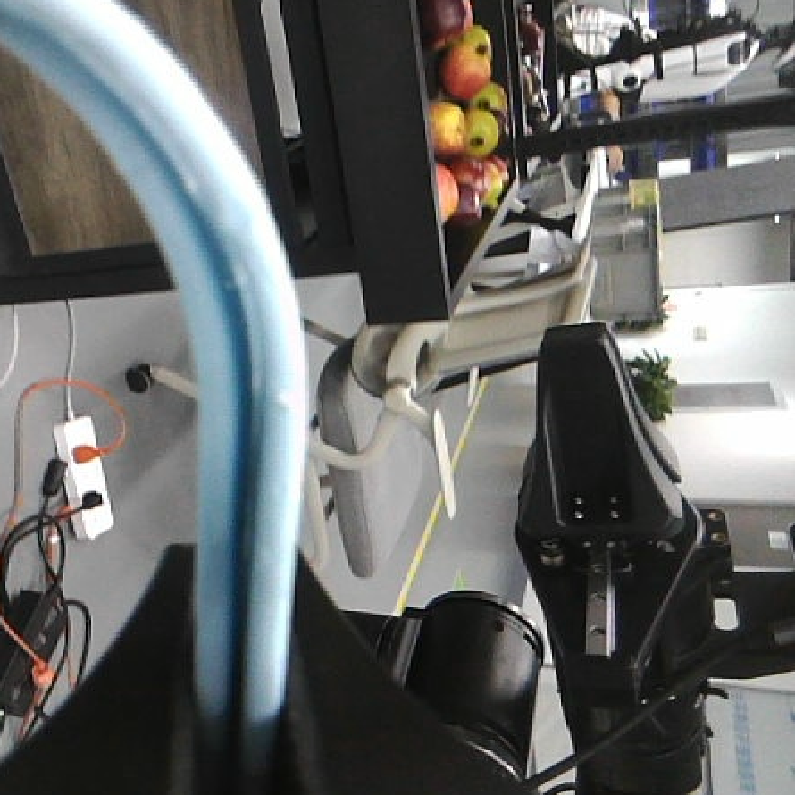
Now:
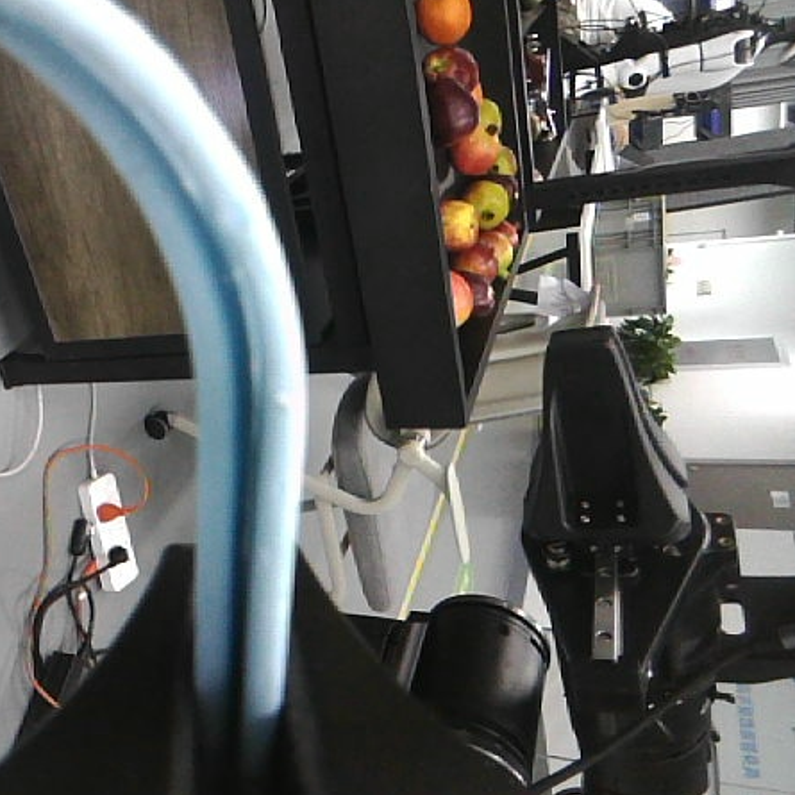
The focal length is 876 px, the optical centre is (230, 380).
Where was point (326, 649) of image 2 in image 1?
on the gripper
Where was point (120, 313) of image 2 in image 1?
[98, 220]
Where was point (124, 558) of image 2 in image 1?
[98, 502]
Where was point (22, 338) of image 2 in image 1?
out of view
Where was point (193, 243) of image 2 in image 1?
moved
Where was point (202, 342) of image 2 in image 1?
moved
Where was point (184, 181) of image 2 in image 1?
moved
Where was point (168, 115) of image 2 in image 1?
moved
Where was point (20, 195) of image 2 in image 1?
[0, 94]
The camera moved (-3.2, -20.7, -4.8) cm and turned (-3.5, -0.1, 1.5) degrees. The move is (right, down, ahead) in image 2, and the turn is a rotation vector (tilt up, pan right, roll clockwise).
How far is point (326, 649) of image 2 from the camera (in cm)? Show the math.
Match in image 1: it moves with the camera, so can't triangulate
Depth ≈ 8.8 cm
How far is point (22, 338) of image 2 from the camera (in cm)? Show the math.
Match in image 1: out of view, so can't triangulate
Depth ≈ 150.1 cm
